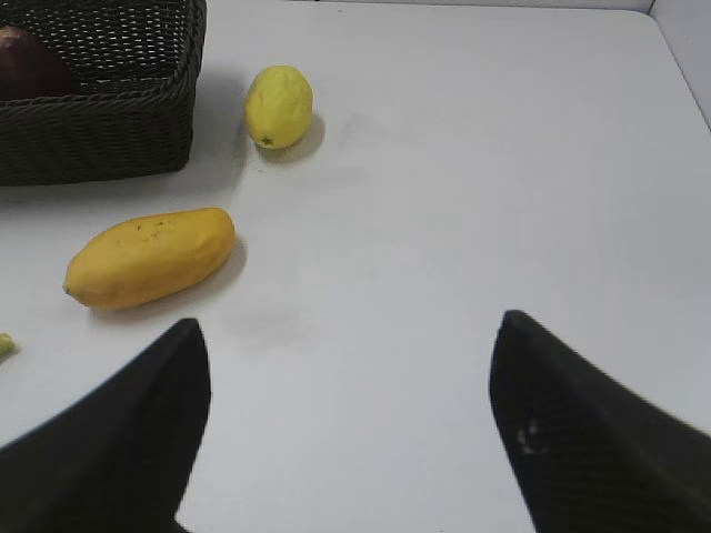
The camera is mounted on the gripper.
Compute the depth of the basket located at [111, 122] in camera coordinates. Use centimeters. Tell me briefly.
Its depth is about 41.6 cm.
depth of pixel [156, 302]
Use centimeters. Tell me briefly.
Somewhere near 40.4 cm.
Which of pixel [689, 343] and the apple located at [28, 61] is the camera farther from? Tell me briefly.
The apple located at [28, 61] is the farther one.
